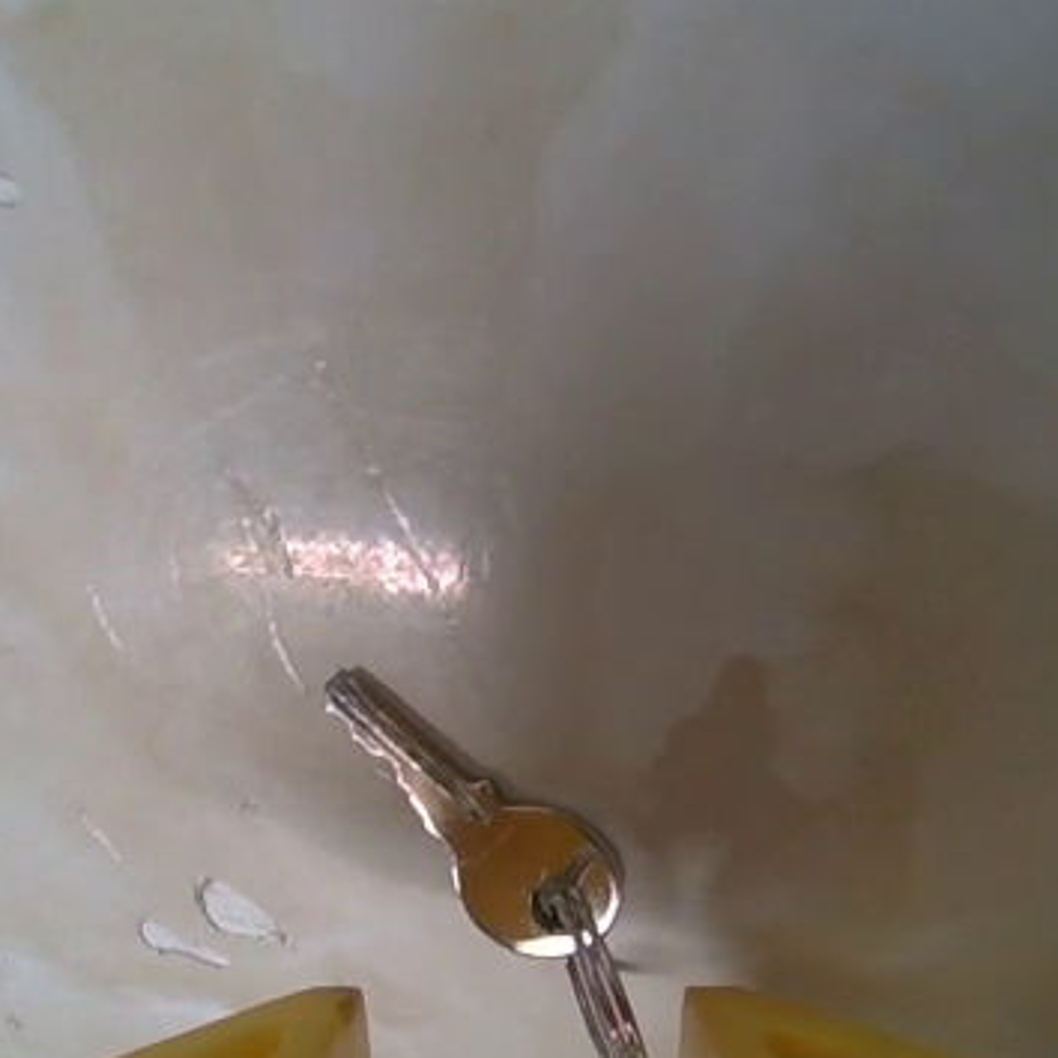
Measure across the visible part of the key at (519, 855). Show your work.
True size ≈ 3.5 cm
Edge pixels: (363, 670), (621, 977)
Apparent size = √((621 − 363)² + (977 − 670)²) = 401 px
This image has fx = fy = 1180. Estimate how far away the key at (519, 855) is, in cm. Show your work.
Distance from the camera = focal length × true size ÷ apparent size = 1180 × 3.5 ÷ 401 = 10.3 cm
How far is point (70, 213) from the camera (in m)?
0.085
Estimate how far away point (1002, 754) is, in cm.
8.0
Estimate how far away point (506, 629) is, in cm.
8.9
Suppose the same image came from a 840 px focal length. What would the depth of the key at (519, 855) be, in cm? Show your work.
Distance from the camera = focal length × true size ÷ apparent size = 840 × 3.5 ÷ 401 = 7.3 cm
